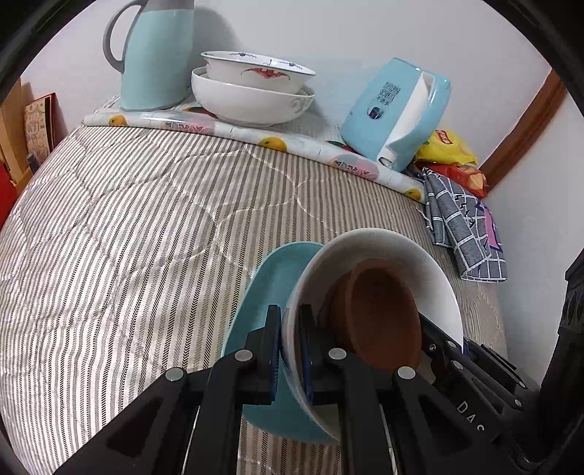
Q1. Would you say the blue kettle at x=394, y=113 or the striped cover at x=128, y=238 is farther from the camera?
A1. That would be the blue kettle.

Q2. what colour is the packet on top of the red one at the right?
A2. yellow

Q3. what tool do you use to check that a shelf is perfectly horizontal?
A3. a spirit level

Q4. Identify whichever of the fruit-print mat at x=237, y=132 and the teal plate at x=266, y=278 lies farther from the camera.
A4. The fruit-print mat.

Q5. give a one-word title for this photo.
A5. tableware

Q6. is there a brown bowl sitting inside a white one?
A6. yes, there is

